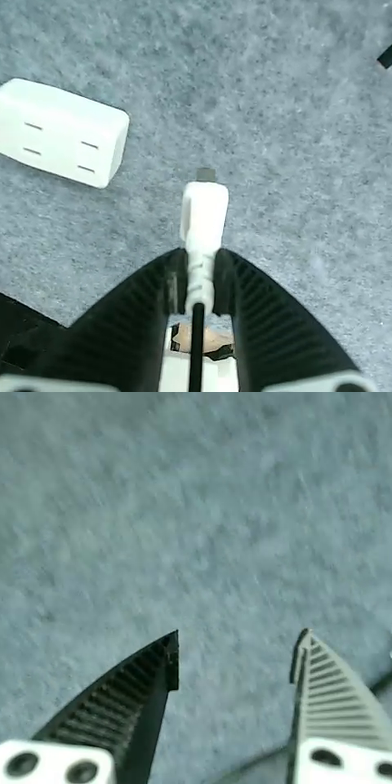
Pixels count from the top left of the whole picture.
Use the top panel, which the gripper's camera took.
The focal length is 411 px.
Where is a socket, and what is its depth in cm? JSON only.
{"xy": [56, 134], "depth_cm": 16.5}
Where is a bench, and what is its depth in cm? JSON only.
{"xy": [391, 199], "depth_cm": 19.7}
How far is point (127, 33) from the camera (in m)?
0.160
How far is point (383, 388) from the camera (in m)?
0.285
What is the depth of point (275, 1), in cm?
15.0
